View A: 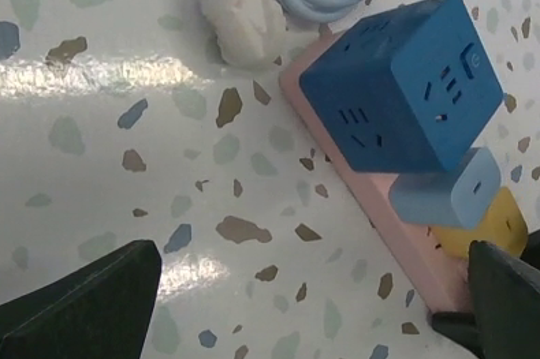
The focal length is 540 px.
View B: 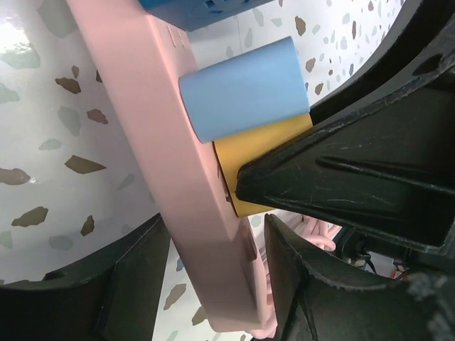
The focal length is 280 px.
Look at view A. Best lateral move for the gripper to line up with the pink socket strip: right.
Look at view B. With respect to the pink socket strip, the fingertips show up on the right side of the frame.
